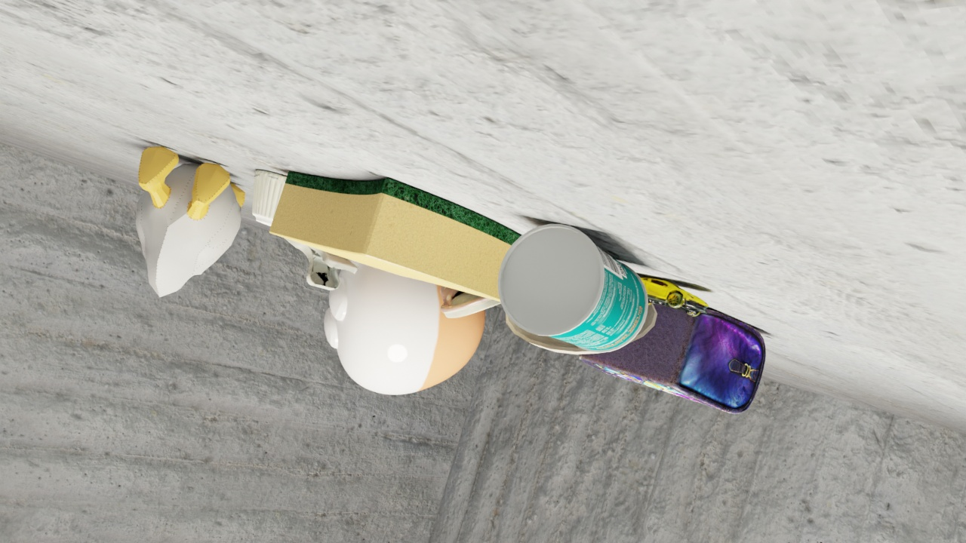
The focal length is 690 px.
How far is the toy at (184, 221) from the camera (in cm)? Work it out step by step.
Opposite edges: (163, 147), (163, 296)
True size ~ 22.6 cm
Apparent size = 296 - 147 = 149 px
Depth = focal length * true size / apparent size = 690 * 22.6 / 149 = 104.7 cm
